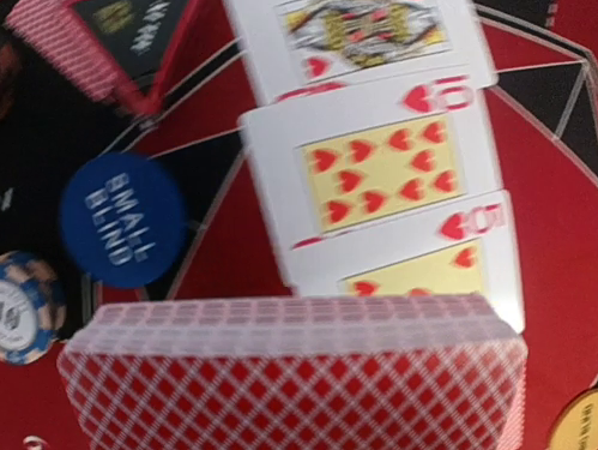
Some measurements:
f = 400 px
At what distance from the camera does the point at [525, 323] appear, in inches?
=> 6.0 inches
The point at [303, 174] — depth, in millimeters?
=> 138 millimeters
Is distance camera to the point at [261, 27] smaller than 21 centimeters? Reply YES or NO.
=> YES
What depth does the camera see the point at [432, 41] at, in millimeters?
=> 134 millimeters
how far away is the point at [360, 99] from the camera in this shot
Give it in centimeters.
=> 13.5 centimeters
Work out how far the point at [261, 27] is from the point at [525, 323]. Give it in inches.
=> 6.2 inches
